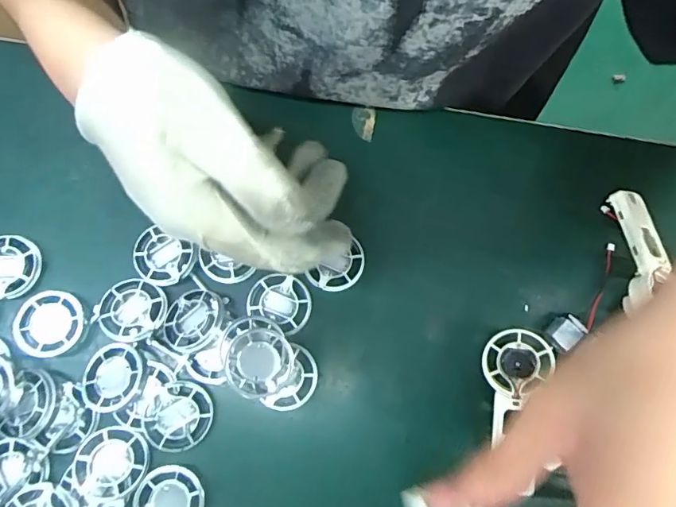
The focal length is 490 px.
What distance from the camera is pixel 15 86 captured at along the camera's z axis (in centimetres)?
33.9

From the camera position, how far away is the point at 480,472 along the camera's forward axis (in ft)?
0.58

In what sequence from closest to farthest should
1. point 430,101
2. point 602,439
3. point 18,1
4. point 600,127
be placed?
point 602,439 < point 18,1 < point 430,101 < point 600,127

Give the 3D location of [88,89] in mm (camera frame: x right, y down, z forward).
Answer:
(-109, -72, 214)

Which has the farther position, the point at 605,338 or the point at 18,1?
the point at 18,1

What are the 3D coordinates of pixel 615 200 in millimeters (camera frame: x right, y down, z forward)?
(181, -34, 318)

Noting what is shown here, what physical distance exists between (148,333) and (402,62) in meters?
0.22

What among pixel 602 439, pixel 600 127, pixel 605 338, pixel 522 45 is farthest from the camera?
pixel 600 127

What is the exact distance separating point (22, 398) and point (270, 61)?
24.6 centimetres

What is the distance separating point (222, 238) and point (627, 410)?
0.17 meters

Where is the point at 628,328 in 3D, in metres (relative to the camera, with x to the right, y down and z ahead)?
(0.103, 0.027, 0.174)

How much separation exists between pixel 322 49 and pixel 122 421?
9.61 inches

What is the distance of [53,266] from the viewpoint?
0.31 metres

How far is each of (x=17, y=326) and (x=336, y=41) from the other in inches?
9.80

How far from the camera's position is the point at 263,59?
301mm

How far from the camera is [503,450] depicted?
0.576 ft

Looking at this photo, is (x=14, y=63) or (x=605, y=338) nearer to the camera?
(x=605, y=338)

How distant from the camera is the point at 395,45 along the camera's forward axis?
26.7 centimetres

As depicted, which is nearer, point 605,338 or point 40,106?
point 605,338

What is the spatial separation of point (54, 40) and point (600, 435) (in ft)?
0.92

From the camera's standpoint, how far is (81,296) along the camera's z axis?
0.989 ft

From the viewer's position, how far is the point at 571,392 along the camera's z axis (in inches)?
6.56

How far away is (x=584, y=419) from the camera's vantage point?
0.519 ft
